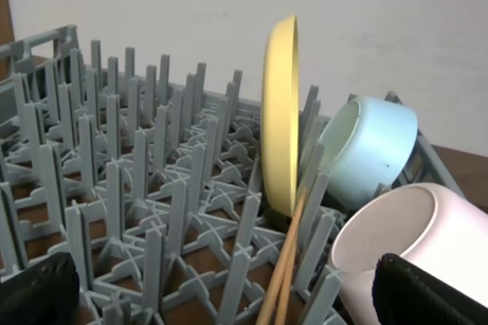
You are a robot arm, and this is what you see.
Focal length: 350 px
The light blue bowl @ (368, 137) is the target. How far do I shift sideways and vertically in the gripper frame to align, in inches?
5.1 in to the right; 2.0 in down

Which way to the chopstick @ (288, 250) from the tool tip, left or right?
right

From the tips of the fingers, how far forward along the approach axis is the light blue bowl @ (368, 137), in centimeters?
20.9 cm

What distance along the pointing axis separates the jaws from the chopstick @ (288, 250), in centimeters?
13.8 cm

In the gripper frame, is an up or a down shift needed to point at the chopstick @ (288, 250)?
down

